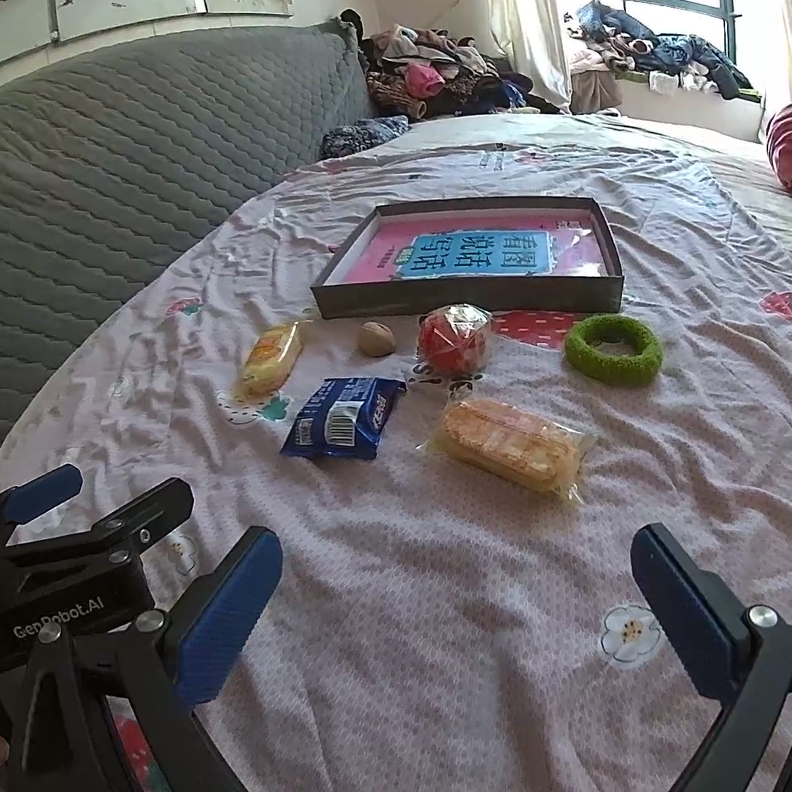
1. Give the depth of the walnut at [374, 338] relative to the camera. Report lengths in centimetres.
35.4 cm
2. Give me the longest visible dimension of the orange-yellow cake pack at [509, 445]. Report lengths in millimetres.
87 mm
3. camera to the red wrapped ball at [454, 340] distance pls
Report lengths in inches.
11.2 in
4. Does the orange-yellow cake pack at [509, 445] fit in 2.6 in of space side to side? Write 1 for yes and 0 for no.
1
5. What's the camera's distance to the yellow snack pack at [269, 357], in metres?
0.332 m
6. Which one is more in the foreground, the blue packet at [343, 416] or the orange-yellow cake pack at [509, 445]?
the orange-yellow cake pack
